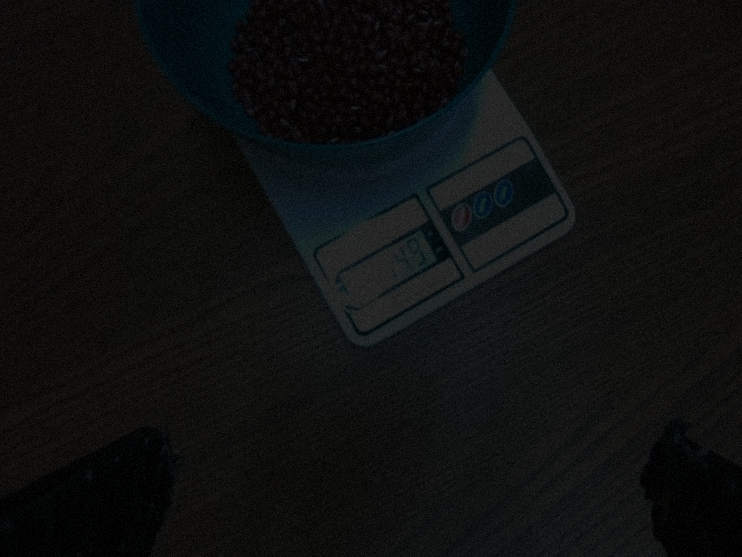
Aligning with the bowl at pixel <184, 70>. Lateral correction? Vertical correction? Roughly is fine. Adjust 4 inches to the left and 2 inches up.
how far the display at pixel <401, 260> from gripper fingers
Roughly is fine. My estimate: 8 inches.
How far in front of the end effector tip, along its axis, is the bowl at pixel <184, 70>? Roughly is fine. 7 inches or so.
